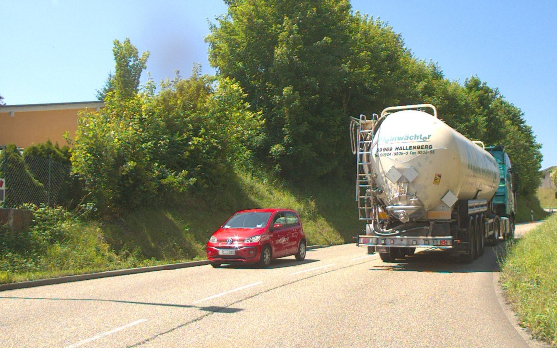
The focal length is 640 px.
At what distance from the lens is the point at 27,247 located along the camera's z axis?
14.2 metres

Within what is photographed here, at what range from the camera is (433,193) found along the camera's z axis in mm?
15002

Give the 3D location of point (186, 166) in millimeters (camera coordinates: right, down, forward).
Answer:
(-3343, -252, 23127)

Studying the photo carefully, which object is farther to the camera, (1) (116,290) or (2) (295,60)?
(2) (295,60)

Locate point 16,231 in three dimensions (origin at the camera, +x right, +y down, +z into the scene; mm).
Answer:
(-5805, 1202, 14212)

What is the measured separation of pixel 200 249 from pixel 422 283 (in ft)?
28.9

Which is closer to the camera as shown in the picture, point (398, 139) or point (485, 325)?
point (485, 325)

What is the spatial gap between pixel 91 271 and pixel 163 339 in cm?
693

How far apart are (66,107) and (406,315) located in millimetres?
22363

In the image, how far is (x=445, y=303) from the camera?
10.2 metres

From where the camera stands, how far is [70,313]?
9.77 meters

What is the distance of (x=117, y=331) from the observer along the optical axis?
8.28 metres

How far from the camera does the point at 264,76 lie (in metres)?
34.8

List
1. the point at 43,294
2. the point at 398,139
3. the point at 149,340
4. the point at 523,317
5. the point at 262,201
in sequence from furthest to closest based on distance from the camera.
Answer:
the point at 262,201, the point at 398,139, the point at 43,294, the point at 523,317, the point at 149,340

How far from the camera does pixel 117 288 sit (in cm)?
1282

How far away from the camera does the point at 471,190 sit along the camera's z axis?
59.1ft

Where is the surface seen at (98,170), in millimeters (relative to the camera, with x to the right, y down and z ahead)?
(-5076, -85, 18133)

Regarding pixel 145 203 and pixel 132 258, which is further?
pixel 145 203

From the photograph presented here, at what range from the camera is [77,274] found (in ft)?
44.7

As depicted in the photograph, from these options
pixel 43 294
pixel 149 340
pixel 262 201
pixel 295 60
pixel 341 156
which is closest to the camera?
pixel 149 340

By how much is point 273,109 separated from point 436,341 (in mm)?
27779

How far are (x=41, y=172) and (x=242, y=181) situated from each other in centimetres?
1217

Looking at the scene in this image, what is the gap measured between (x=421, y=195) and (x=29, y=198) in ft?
31.5
